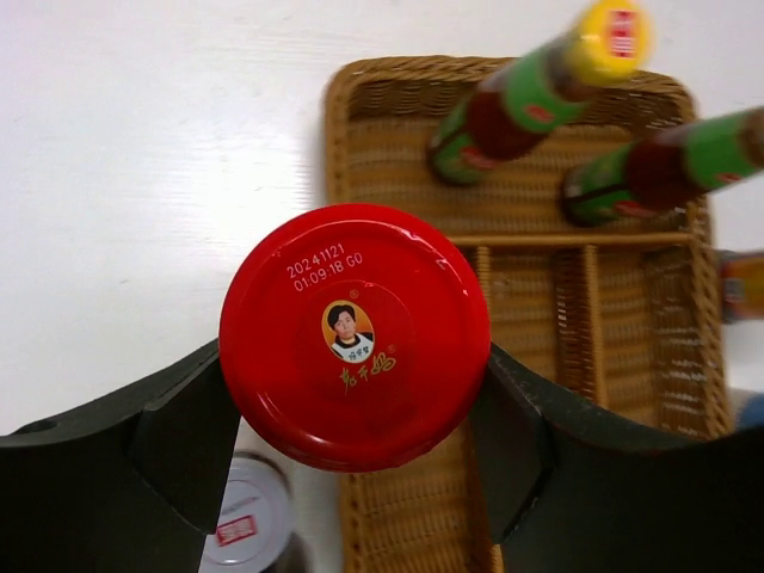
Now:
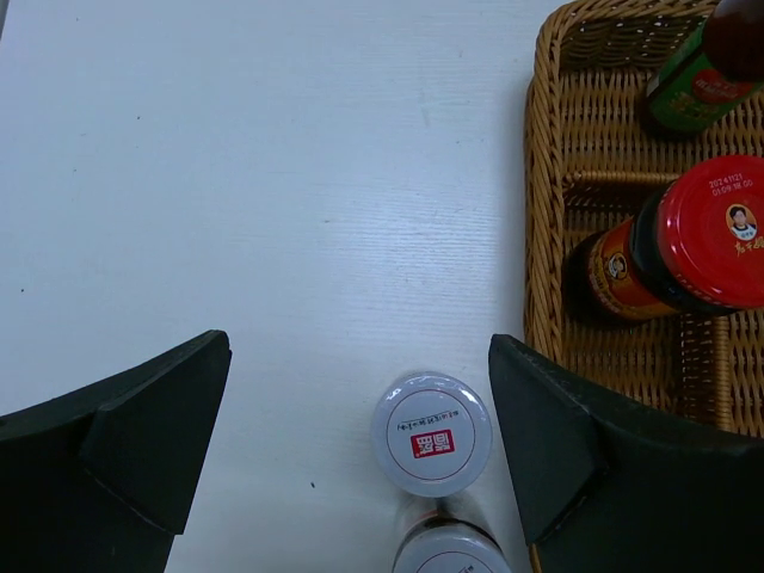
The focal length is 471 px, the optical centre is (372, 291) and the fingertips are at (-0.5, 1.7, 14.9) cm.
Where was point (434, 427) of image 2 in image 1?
[235, 515]
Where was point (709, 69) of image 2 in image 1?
[472, 146]
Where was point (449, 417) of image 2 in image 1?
[250, 503]
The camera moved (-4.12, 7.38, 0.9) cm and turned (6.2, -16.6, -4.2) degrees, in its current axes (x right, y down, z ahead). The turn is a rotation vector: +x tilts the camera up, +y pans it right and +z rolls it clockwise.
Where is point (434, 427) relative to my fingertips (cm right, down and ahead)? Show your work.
Same point in image 1: (235, 515)
Lens distortion: small
With the camera's turn undone = (235, 515) rotated by (-6.2, 16.6, 4.2) degrees = (354, 563)
Disparity in y = 563 − 427 = 136 px
Pixels from centre = 563 − 291 = 272 px
Depth = (focal length × move down − pixels from centre × move ahead) / disparity = (471 × 7.38 − 272 × 0.9) / 136 = (3475.98 − 244.8) / 136 = 3231.18 / 136 = 23.8 cm
Right of the camera = (x − centre x) × depth / focal length = (434 − 372) × 23.8 / 471 = 3.1 cm
Down from the camera = (y − centre y) × depth / focal length = (427 − 291) × 23.8 / 471 = 6.9 cm
Offset = (right, down, depth) − fingertips = (3.1, 6.9, 23.8) − (-0.5, 1.7, 14.9) = (3.6, 5.2, 8.9) cm
Between the fingers? no
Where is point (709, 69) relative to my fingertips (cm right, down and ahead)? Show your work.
Same point in image 1: (472, 146)
Lens distortion: small
With the camera's turn undone = (472, 146) rotated by (-6.2, 16.6, 4.2) degrees = (633, 201)
Disparity in y = 201 − 69 = 132 px
Pixels from centre = 201 − 291 = -90 px
Depth = (focal length × move down − pixels from centre × move ahead) / disparity = (471 × 7.38 − (-90) × 0.9) / 132 = (3475.98 − (-81)) / 132 = 3556.98 / 132 = 26.9 cm
Right of the camera ≈ 19.5 cm
Down from the camera ≈ -12.9 cm
Offset = (right, down, depth) − fingertips = (19.5, -12.9, 26.9) − (-0.5, 1.7, 14.9) = (20.0, -14.6, 12.0) cm
Between the fingers? no
